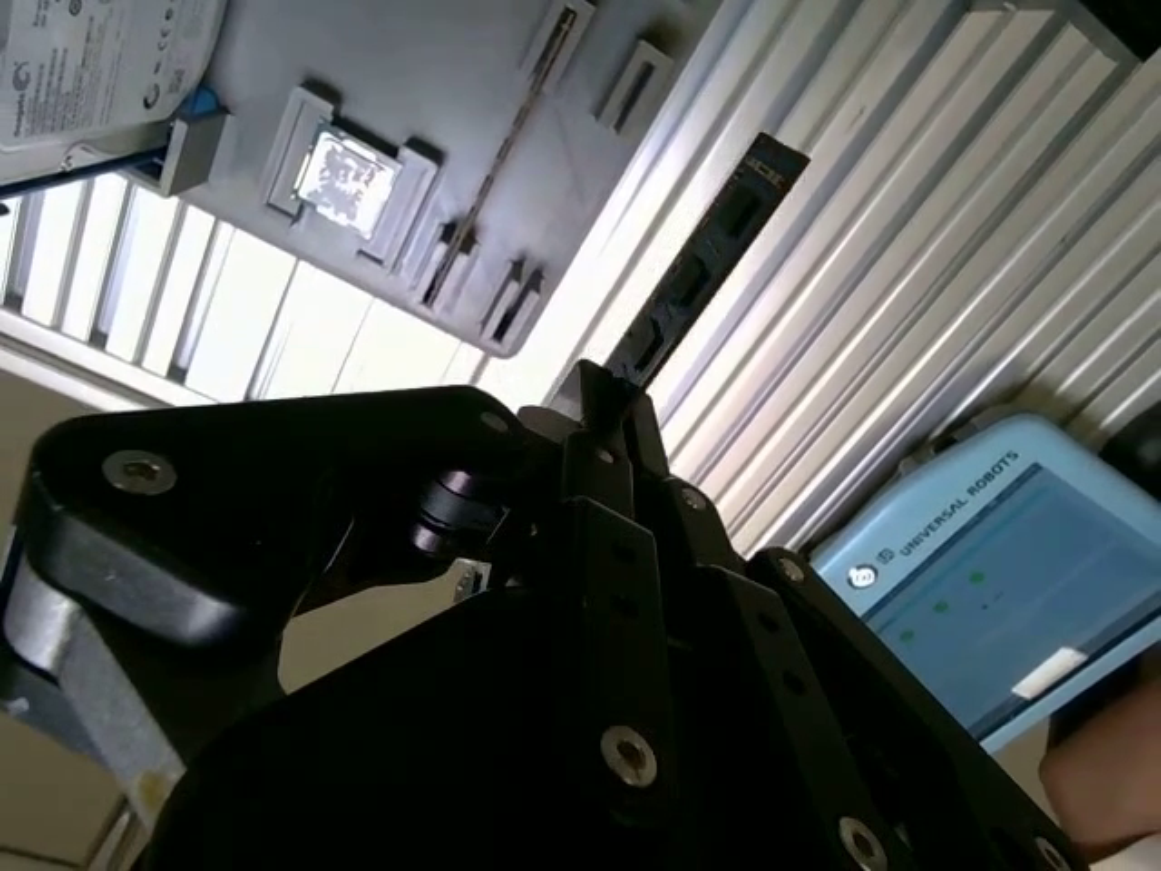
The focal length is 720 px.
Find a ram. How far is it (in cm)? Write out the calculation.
Position in the image: (702, 254)
Endpoints: (627, 380), (785, 145)
Span in the image = √((785 - 627)² + (380 - 145)²) = 283 px
Actual span ≈ 5.4 cm
Distance from the camera = focal length · actual span / span in the image = 720 · 5.4 / 283 = 13.7 cm
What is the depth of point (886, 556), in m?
0.396
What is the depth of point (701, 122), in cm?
31.5
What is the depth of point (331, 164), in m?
0.303
